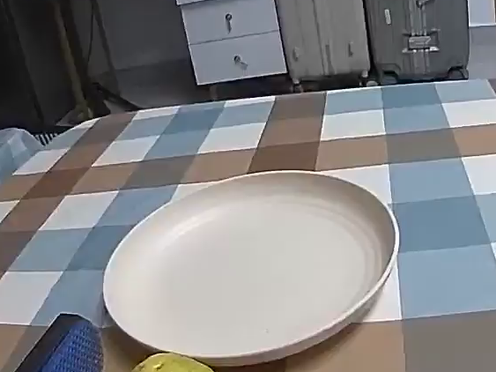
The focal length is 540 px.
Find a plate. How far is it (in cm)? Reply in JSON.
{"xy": [248, 270], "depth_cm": 36.8}
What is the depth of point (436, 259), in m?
0.355
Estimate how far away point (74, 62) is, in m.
2.150
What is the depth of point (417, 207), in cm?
41.4
